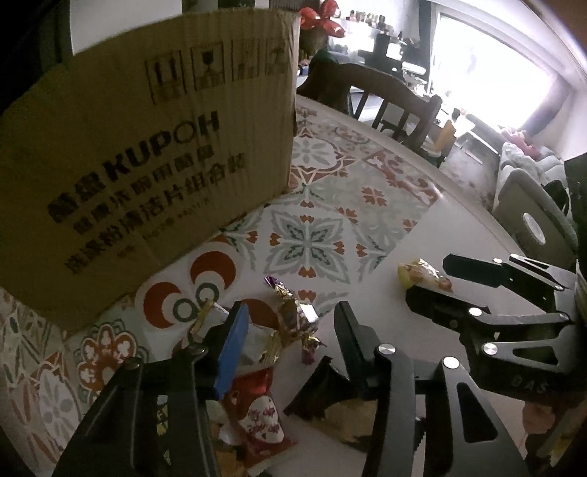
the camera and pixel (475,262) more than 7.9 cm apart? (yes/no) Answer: yes
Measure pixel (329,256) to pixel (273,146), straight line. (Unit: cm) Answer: approx. 9.0 cm
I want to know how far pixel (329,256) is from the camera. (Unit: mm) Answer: approx. 167 mm
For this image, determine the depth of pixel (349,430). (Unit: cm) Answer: approx. 9.1 cm
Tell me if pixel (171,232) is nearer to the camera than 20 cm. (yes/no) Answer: yes
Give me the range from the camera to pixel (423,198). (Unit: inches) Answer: approx. 8.5 in
